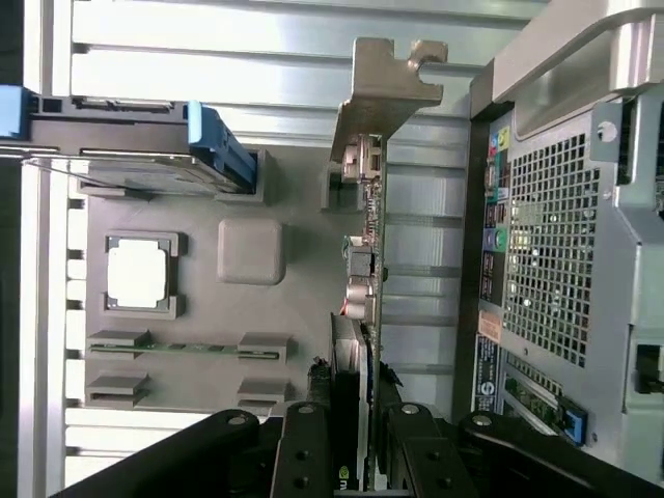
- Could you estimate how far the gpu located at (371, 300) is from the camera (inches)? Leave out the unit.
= 5.5
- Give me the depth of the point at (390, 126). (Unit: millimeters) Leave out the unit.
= 125
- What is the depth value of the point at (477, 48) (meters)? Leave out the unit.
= 0.316
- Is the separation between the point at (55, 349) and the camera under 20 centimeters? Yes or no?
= no
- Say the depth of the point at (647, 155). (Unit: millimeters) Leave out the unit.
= 169
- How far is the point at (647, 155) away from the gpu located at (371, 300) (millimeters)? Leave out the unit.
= 136
